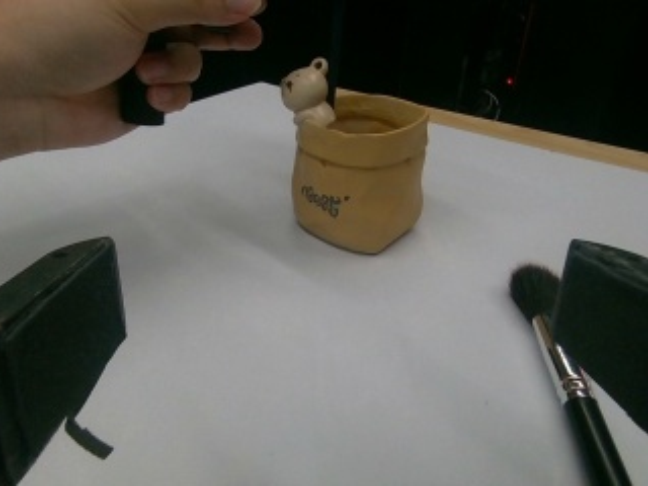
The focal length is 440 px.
### Which is nearer to the camera, would you say: pixel (x=387, y=219) or pixel (x=642, y=300)? Tell me briefly.
Between pixel (x=387, y=219) and pixel (x=642, y=300), the lens is nearest to pixel (x=642, y=300).

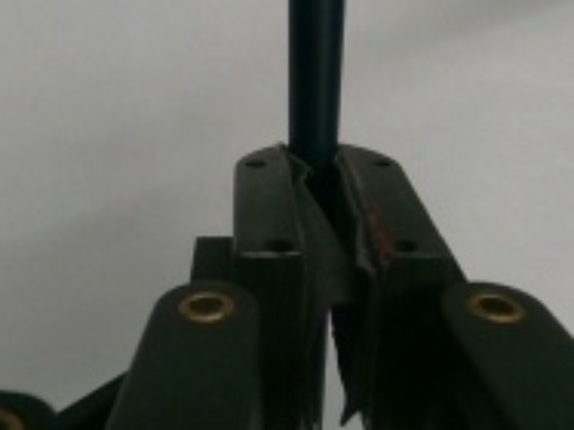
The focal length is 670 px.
### Which is nearer to the camera, would you say: pixel (x=182, y=133) or pixel (x=520, y=336)? Tell me briefly.
Between pixel (x=182, y=133) and pixel (x=520, y=336), the lens is nearest to pixel (x=520, y=336).

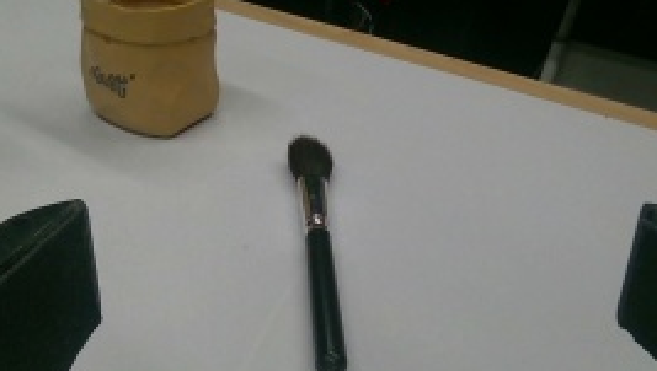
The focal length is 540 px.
### Which is nearer to the camera, would you say: pixel (x=247, y=119) or pixel (x=239, y=286)? Tell me briefly.
Between pixel (x=247, y=119) and pixel (x=239, y=286), the lens is nearest to pixel (x=239, y=286).

